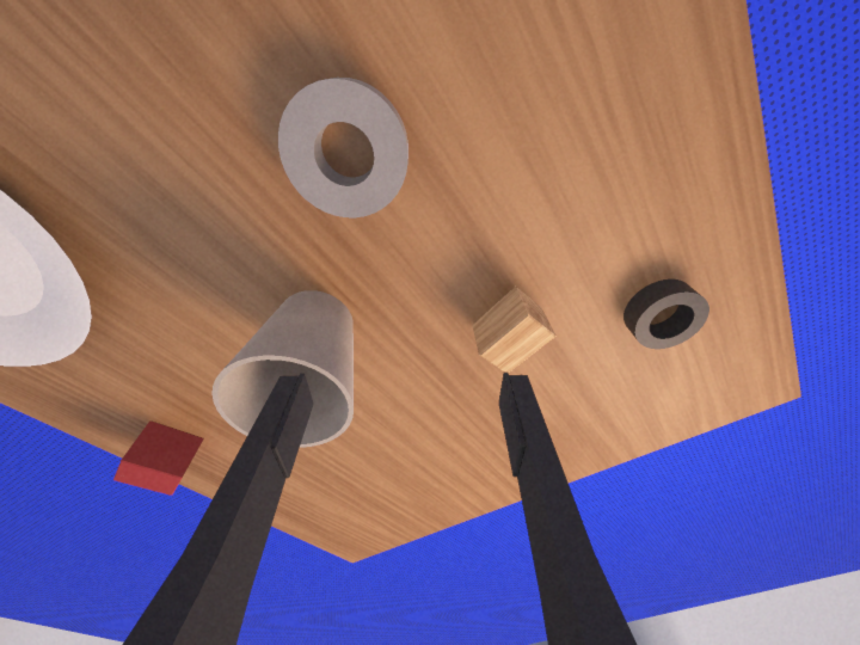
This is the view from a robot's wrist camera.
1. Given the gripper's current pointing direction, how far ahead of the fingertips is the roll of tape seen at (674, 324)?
Approximately 13 cm.
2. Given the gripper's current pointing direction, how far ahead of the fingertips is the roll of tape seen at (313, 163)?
Approximately 11 cm.
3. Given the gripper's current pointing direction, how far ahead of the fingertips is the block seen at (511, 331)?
Approximately 10 cm.
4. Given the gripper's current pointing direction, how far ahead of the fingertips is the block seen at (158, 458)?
Approximately 9 cm.
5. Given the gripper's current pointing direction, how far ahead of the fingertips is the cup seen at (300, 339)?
Approximately 6 cm.
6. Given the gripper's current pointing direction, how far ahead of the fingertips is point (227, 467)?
Approximately 12 cm.
